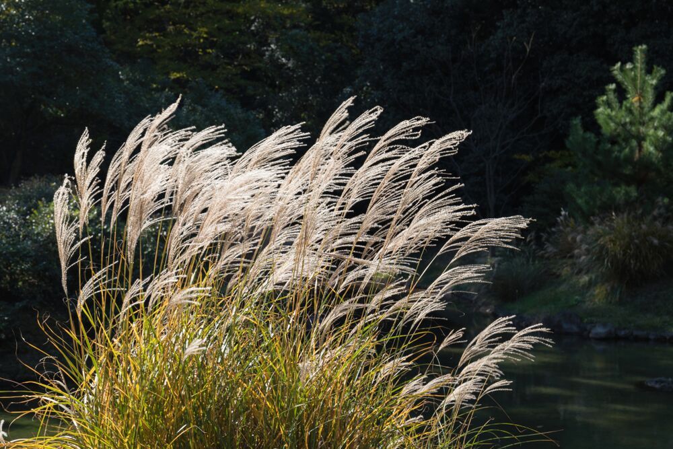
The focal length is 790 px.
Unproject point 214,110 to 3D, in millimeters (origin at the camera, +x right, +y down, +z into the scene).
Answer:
(-2673, -2504, 17359)

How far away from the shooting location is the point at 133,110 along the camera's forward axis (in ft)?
51.3

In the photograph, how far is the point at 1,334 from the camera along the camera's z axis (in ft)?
26.7

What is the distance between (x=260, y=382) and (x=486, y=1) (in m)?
17.5

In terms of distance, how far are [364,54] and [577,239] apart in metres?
8.80

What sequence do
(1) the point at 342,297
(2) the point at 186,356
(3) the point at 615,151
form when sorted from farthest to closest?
(3) the point at 615,151, (1) the point at 342,297, (2) the point at 186,356

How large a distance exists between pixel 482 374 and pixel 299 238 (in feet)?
16.3

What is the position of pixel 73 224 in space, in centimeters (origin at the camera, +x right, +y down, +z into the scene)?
(-104, 0, 315)

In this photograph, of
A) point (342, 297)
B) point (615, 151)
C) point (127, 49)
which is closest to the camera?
point (342, 297)

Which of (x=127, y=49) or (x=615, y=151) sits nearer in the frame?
(x=615, y=151)

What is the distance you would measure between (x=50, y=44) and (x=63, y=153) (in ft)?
8.96

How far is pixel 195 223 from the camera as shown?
3.10 m

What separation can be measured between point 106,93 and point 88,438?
13.0 m

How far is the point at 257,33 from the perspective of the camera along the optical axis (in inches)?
927

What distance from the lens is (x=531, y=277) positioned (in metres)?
14.0

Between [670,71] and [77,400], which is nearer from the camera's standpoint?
[77,400]

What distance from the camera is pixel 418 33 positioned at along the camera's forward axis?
734 inches

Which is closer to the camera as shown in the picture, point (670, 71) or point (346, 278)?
point (346, 278)

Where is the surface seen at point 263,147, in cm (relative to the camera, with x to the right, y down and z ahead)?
(-28, -30, 306)

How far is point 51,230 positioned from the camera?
8625 millimetres

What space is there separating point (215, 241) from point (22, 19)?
13.0m

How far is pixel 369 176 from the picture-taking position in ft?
9.80

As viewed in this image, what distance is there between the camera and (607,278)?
41.8 ft
